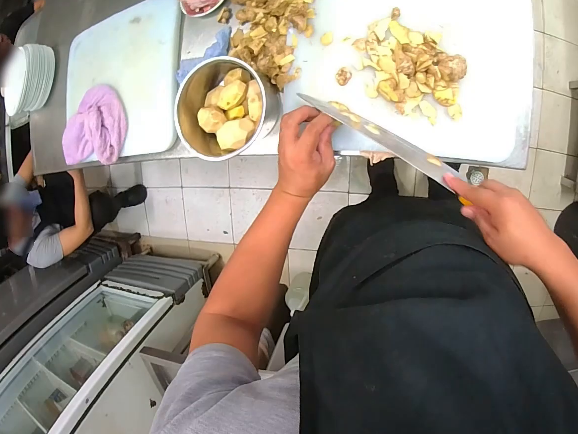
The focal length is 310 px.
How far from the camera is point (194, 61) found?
0.51 metres

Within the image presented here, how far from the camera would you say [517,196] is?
305 mm

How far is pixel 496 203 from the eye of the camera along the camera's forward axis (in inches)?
12.28

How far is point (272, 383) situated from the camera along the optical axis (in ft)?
0.75

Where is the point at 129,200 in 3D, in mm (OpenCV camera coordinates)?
(-935, -101, 1598)

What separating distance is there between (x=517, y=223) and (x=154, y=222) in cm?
177.4

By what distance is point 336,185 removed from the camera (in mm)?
1391

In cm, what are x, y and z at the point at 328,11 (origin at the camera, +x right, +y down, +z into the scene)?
(4.4, -33.9, 42.1)

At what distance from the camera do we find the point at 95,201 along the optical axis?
120.3 centimetres

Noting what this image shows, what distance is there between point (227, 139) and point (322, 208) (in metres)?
0.99

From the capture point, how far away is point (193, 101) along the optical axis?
0.49 meters

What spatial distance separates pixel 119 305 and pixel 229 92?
128.3cm

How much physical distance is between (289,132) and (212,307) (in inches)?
10.38

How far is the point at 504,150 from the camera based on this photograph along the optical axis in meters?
0.43

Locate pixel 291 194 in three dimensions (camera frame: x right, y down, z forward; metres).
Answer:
(0.004, -0.036, 0.488)

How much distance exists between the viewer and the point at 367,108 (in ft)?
1.47
